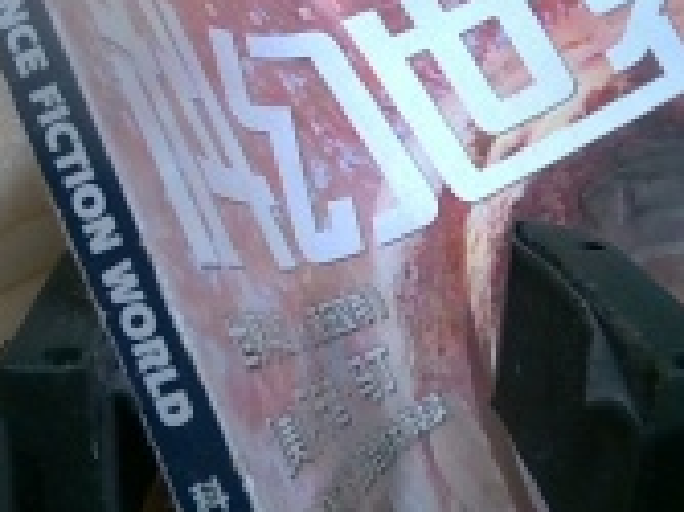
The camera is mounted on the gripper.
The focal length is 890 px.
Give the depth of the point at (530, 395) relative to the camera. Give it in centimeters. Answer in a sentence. The point at (530, 395) sits 9.6 cm from the camera.
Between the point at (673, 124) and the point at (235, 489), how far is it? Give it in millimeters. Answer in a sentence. The 3D distance between the point at (235, 489) and the point at (673, 124) comes to 100 mm.
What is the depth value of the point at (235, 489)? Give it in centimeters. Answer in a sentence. Along the camera's viewing axis, the point at (235, 489) is 7.3 cm out.
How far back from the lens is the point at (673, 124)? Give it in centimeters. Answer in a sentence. Seen from the camera, the point at (673, 124) lies at a depth of 14.3 cm.
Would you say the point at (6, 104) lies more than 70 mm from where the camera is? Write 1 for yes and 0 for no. 1
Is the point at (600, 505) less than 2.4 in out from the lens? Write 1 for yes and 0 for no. 0
